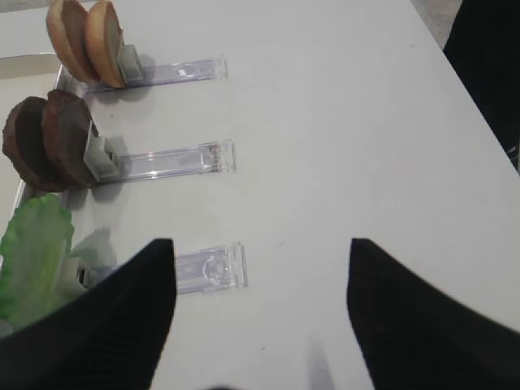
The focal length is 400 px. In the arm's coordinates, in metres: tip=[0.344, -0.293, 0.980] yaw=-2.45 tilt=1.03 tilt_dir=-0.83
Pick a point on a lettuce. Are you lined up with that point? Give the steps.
Lettuce: pixel (34, 252)
Spot straight below the gripper: (282, 389)
Error right in the image ≈ -0.163 m
Error up in the image ≈ 0.073 m
Image right, in the arm's axes = (cos(yaw), sin(yaw)) = (cos(-2.45), sin(-2.45)) = (-0.770, -0.638)
Image up, in the arm's axes = (-sin(yaw), cos(yaw)) = (0.638, -0.770)
Move = error right × image right + error up × image up = -0.163 × (-0.770, -0.638) + 0.073 × (0.638, -0.770) = (0.172, 0.048) m
Goal = tip + move = (0.344, -0.293) + (0.172, 0.048) = (0.516, -0.245) m
Distance to move = √(0.172² + 0.048²) = 0.179 m
Lined up (within 0.02 m)? 0.179 ≥ 0.02, so no
